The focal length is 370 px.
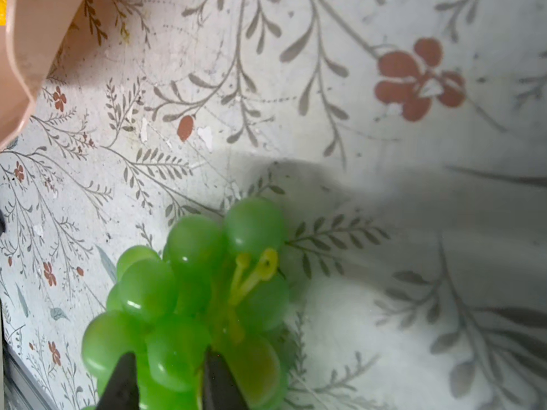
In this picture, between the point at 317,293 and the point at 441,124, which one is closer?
the point at 441,124

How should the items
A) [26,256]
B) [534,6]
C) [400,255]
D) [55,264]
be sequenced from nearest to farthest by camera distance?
[534,6], [400,255], [55,264], [26,256]

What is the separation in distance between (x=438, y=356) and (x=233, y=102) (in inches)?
3.51

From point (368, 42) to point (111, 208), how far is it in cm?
14.1

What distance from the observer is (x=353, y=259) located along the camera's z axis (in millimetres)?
122

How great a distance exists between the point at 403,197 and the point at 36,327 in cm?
29.3

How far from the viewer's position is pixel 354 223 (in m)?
0.12

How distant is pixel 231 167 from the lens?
0.14m

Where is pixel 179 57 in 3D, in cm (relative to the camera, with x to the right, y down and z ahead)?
(-3.6, -5.4, 13.7)

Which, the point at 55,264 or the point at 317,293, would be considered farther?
the point at 55,264

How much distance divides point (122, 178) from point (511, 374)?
0.488 ft

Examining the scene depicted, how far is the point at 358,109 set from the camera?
0.11m

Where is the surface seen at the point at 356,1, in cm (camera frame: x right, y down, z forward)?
(2.1, -5.1, 10.3)

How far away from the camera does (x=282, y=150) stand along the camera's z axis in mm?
125

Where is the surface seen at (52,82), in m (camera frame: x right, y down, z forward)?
(-0.128, -0.067, 0.189)

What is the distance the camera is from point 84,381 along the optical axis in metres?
0.24

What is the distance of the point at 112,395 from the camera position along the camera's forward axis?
0.246ft

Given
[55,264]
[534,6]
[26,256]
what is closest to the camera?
[534,6]

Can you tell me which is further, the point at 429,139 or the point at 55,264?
the point at 55,264

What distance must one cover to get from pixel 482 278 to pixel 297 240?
0.153ft

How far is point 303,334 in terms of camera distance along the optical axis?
13.8 cm

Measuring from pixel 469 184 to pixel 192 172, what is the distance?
8.9 centimetres

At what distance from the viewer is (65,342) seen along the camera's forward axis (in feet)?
0.82
